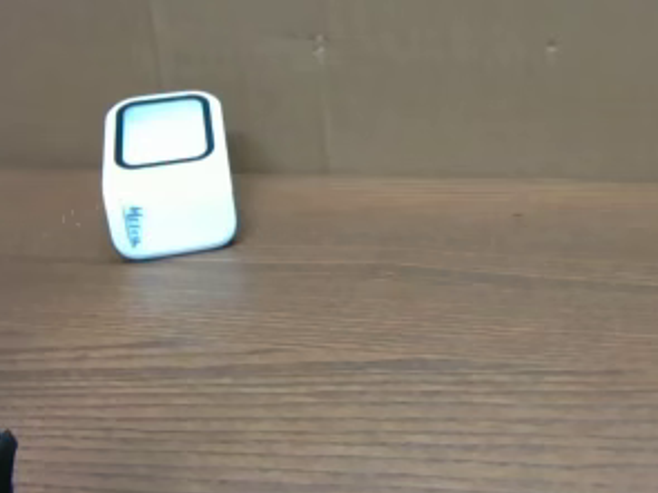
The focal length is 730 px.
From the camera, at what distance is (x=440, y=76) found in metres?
0.594

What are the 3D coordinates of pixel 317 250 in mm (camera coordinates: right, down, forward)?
(-7, 3, 535)

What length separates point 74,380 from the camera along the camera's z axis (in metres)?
0.429

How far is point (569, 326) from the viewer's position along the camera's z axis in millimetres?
425

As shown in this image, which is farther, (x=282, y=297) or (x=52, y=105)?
(x=52, y=105)

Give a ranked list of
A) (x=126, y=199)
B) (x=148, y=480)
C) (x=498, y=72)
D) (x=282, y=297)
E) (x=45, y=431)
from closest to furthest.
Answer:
(x=148, y=480) < (x=45, y=431) < (x=282, y=297) < (x=126, y=199) < (x=498, y=72)

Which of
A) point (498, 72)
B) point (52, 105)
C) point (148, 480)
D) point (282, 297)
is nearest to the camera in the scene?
point (148, 480)

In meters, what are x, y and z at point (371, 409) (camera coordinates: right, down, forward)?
(0.023, 0.084, 0.381)

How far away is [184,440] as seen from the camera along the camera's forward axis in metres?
0.375

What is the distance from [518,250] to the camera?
508 millimetres

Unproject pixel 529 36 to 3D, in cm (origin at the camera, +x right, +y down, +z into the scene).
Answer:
(16.1, -16.8, 55.9)

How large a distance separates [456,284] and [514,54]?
21.3 cm

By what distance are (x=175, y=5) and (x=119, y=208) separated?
8.18 inches

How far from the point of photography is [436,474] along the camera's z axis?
339mm

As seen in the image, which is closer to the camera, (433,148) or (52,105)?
(433,148)

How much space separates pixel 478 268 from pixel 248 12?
11.76 inches

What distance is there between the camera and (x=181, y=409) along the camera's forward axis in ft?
1.305

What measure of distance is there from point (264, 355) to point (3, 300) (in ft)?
0.671

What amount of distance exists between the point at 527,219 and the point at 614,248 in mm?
73

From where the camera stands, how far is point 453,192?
60.0 cm

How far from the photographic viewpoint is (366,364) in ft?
1.356

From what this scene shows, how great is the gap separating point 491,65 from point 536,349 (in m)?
0.268
